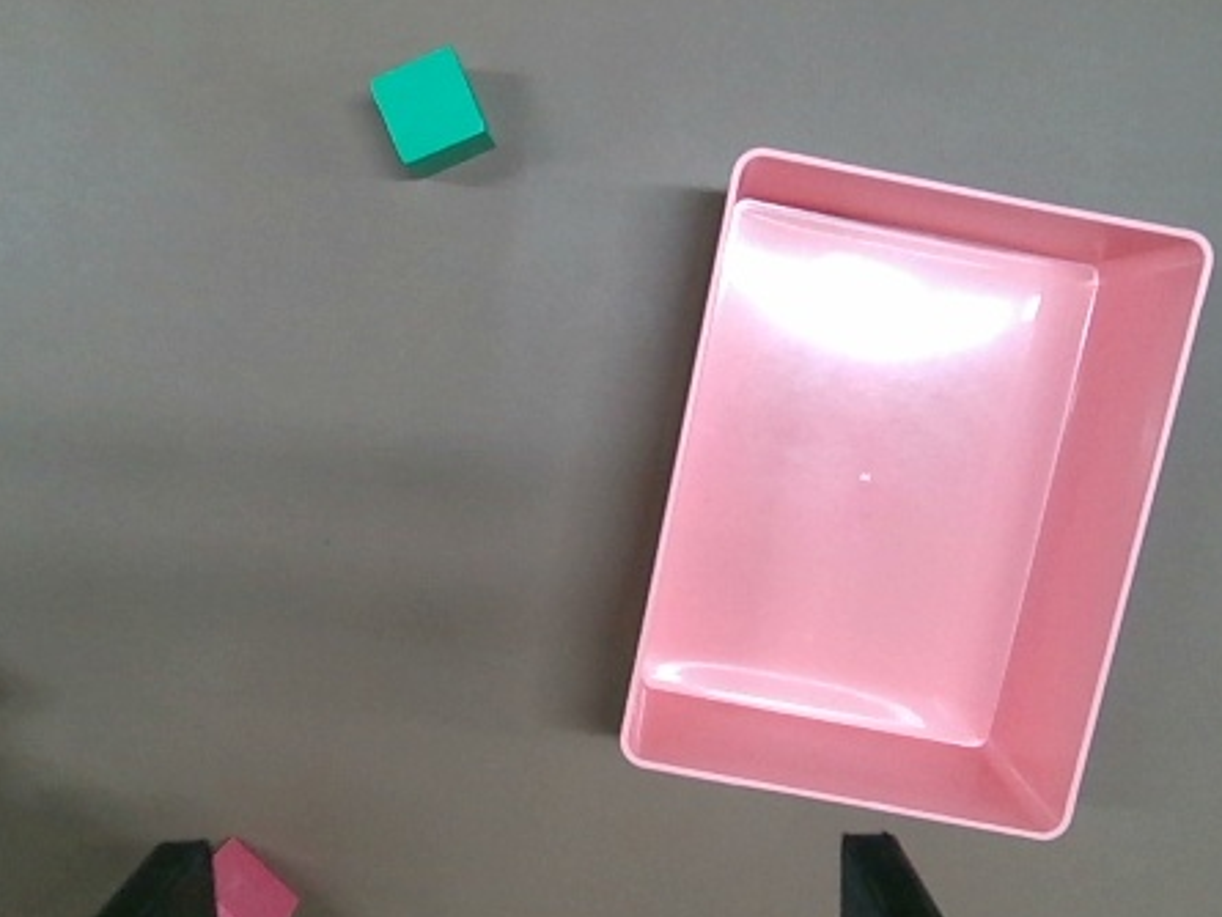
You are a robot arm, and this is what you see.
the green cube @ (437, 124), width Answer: Around 2.0 inches.
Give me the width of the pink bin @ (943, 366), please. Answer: Around 9.9 inches.
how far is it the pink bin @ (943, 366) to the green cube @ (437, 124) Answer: Around 12.5 inches.
